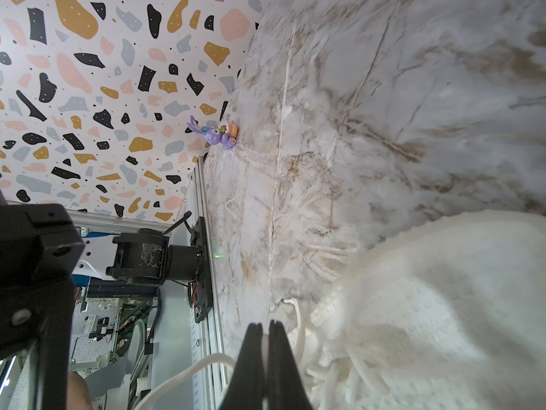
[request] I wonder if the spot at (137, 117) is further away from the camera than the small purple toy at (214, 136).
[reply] Yep.
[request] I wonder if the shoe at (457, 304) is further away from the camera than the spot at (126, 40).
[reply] Nope.
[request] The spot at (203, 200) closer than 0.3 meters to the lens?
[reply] Nope.
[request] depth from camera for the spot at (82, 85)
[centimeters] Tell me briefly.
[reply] In this image, the depth of the spot at (82, 85) is roughly 48.3 centimeters.
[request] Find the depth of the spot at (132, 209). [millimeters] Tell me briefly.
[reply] The estimated depth of the spot at (132, 209) from the camera is 718 millimeters.
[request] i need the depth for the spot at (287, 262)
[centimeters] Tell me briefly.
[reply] The distance from the camera to the spot at (287, 262) is 24.7 centimeters.
